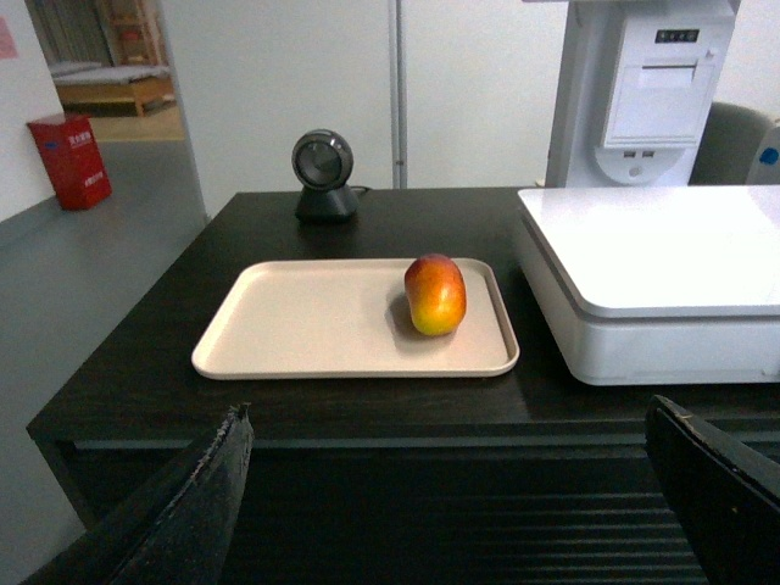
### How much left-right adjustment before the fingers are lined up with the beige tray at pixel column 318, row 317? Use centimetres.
The lateral move that lines the hand up with the beige tray at pixel column 318, row 317 is 9.7 centimetres left.

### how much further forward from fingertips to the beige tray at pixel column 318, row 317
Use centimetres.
The beige tray at pixel column 318, row 317 lies ahead of the gripper tips, along the gripper axis, by 36.8 centimetres.

